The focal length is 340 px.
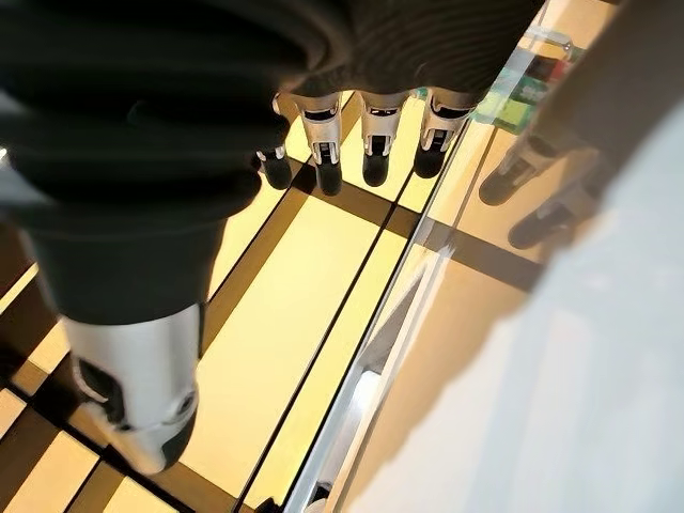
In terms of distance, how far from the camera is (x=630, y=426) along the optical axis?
0.066 metres

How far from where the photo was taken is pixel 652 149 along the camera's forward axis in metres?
0.086

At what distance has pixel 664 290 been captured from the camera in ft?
0.231

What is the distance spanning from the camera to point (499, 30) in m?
0.074

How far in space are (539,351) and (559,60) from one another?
0.142 meters

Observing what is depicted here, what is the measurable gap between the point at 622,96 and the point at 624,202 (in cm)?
4.2

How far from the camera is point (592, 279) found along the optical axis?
0.290ft

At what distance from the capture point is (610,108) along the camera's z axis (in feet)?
0.353

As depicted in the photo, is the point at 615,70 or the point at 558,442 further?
the point at 615,70

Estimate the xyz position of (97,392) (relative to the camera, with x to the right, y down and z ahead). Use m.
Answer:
(-0.046, 0.024, 0.069)

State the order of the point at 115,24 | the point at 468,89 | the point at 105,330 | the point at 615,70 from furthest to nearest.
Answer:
the point at 615,70
the point at 468,89
the point at 105,330
the point at 115,24

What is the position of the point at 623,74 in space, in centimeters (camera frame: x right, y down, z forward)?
(9.6, -6.4, 10.7)

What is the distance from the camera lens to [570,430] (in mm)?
77

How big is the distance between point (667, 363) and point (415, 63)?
81mm

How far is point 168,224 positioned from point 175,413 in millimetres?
48

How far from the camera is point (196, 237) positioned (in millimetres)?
60

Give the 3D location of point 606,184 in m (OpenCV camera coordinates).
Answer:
(0.080, -0.025, 0.097)

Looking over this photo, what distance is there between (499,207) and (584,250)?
2.46 inches

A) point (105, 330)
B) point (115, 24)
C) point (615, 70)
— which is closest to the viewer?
point (115, 24)

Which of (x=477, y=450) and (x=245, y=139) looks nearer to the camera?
(x=245, y=139)

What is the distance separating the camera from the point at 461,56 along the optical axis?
78 mm

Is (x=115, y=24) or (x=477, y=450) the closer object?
(x=115, y=24)

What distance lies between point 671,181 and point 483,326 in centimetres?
6.7
